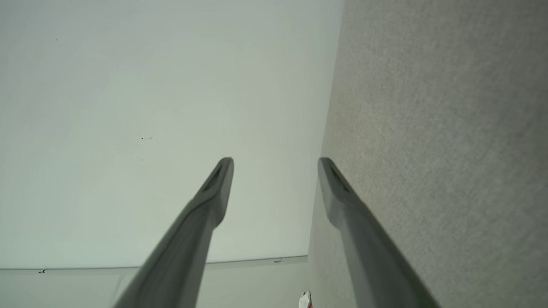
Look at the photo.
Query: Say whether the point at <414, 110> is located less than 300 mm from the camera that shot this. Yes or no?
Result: Yes.
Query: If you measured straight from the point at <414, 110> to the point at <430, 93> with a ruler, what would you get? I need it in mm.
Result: Straight line: 19 mm.
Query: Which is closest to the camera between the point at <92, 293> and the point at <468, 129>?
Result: Going with the point at <468, 129>.
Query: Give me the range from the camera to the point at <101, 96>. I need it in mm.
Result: Estimated at 565 mm.
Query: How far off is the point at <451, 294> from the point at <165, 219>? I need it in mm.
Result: Close to 958 mm.
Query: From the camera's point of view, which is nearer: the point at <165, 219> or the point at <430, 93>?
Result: The point at <430, 93>.
